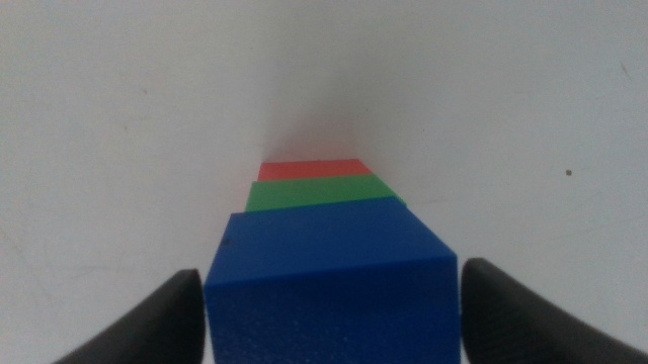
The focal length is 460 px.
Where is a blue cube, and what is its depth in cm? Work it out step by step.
Location: (331, 281)
Endpoints: (206, 280), (457, 280)
Apparent size = 457 - 206 = 251 px
Physical size: about 5.8 cm
Distance from the camera = focal length * physical size / apparent size = 460 * 5.8 / 251 = 10.6 cm
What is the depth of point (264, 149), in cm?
22.1
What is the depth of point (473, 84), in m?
0.22
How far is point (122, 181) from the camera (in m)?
0.22
